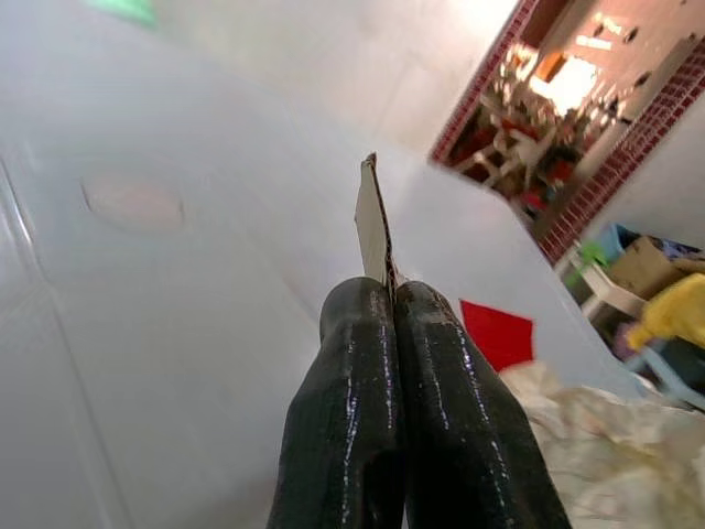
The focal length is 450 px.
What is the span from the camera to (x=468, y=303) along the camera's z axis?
31.6cm

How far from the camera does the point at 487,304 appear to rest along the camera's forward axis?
329 mm

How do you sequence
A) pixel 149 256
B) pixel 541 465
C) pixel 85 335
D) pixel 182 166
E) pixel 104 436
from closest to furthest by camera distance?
pixel 541 465
pixel 104 436
pixel 85 335
pixel 149 256
pixel 182 166

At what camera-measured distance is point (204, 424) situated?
0.472 feet

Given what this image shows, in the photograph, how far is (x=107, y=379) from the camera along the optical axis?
14.2 centimetres

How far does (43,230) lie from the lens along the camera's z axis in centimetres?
18.5

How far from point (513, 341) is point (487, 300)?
0.046 m

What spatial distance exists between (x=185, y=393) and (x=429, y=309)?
0.106m

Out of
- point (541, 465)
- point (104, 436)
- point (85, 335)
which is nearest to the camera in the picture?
point (541, 465)

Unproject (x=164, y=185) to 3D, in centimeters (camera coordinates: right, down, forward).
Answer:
(-11.0, -4.5, 25.8)

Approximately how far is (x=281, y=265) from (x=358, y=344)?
0.599 ft

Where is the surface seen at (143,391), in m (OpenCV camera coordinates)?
(-0.068, 0.041, 0.144)

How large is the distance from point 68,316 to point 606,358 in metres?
0.361

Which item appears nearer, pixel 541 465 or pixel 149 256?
pixel 541 465

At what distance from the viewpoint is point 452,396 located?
2.44 inches

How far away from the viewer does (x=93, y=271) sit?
0.178 metres

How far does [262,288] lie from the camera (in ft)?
0.722

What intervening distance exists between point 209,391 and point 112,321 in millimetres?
45

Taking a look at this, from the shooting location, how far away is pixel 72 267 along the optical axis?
0.574 ft

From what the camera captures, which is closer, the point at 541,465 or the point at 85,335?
the point at 541,465

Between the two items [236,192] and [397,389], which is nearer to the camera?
[397,389]

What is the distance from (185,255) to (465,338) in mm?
174

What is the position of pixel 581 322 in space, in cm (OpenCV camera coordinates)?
(19.9, 5.1, 39.4)
